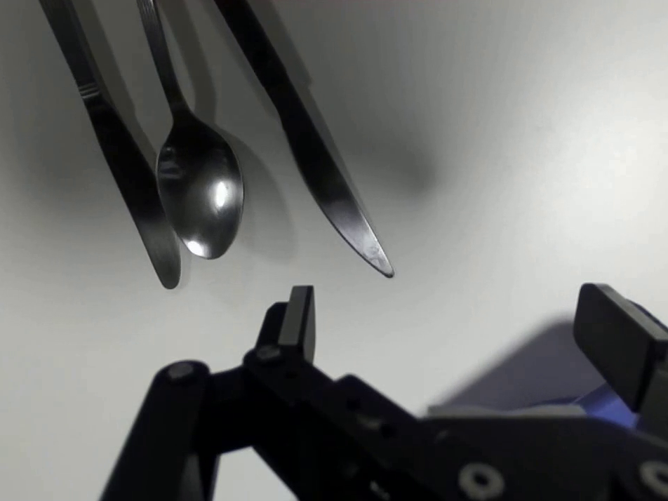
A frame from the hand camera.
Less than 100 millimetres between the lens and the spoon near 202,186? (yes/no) no
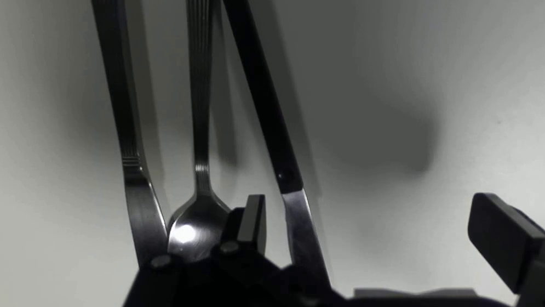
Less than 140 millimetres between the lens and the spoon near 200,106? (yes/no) no
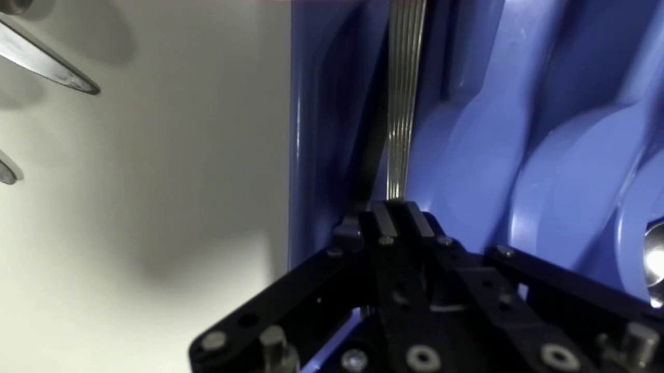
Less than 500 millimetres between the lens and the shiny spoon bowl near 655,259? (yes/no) yes
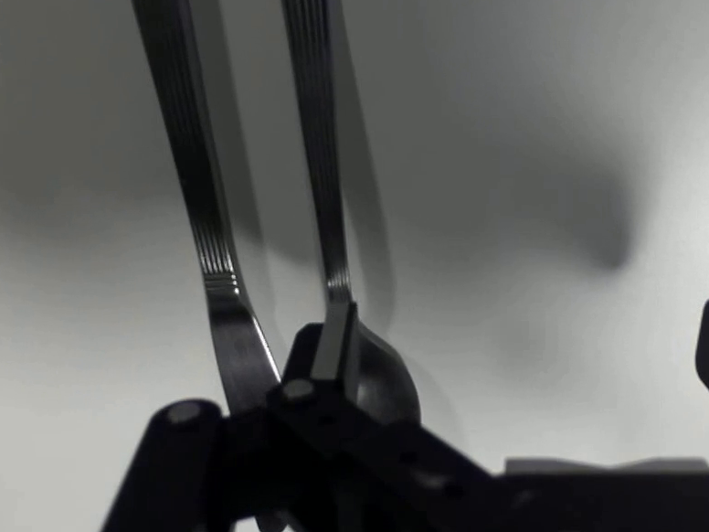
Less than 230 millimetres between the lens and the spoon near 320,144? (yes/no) yes
